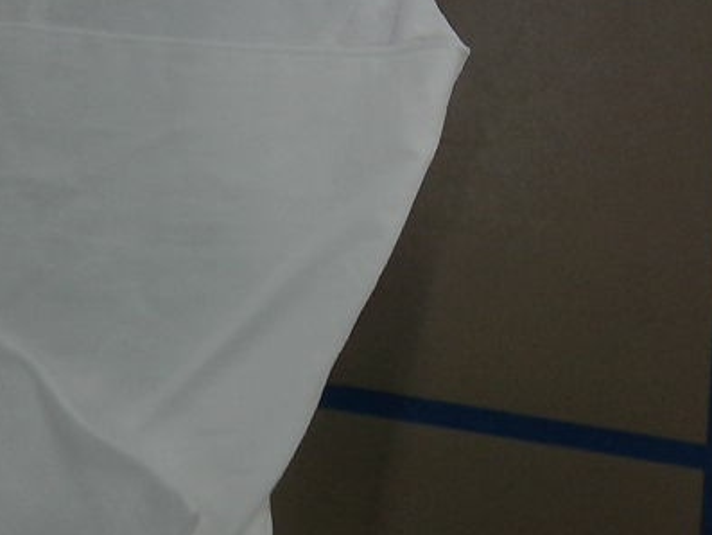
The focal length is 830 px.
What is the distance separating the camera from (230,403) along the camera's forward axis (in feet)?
1.003

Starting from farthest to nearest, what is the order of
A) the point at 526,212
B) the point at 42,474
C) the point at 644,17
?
the point at 644,17, the point at 526,212, the point at 42,474

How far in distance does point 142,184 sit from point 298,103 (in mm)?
71

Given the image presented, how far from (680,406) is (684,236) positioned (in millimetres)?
72

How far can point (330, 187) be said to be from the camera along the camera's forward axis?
13.18 inches

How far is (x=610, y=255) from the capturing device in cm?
34.1

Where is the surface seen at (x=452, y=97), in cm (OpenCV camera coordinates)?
(4.1, -7.2, 35.1)

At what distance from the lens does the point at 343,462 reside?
0.312m

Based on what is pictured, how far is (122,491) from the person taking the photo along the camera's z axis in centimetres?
29.8

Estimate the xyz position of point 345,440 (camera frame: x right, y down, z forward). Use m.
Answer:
(-0.004, 0.065, 0.314)

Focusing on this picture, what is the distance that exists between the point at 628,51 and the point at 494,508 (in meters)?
0.206

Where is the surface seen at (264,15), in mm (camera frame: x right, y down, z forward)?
(-38, -106, 349)

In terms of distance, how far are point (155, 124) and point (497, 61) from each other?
0.480 ft

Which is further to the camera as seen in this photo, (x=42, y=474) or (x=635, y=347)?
(x=635, y=347)

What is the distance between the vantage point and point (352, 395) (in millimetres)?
318

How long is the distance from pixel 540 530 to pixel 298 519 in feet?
0.301

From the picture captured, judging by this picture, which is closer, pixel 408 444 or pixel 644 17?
pixel 408 444

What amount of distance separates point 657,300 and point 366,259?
123 mm

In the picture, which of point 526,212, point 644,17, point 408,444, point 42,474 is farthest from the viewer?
point 644,17

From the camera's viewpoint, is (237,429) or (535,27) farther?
(535,27)

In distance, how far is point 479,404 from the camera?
0.322 meters

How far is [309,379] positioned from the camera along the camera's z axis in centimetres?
30.4

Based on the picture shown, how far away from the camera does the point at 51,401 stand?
0.303 metres
